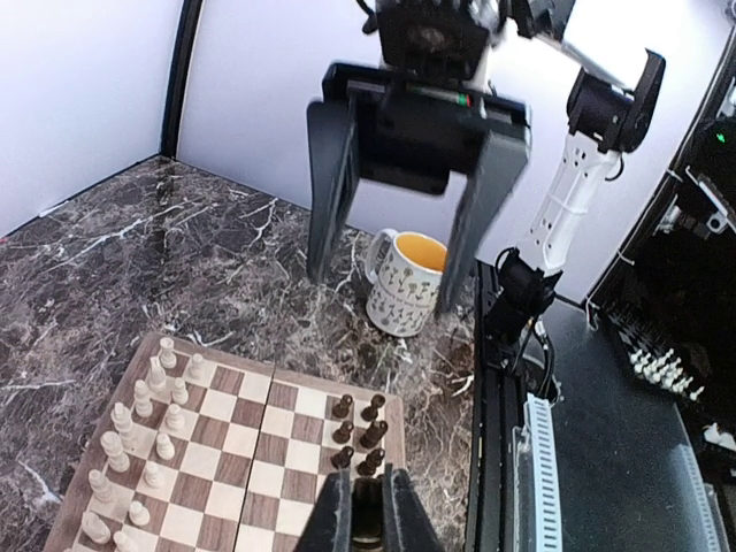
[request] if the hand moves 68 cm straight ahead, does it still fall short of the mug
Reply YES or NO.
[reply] NO
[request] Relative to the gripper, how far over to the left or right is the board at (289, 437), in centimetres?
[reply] The side-to-side move that centers the gripper on the board is 6.7 cm to the left.
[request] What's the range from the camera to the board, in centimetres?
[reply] The scene depth at the board is 34.0 cm.
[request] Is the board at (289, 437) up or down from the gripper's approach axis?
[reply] In the gripper frame, pointing straight at the board at (289, 437) requires the gripper to move down.
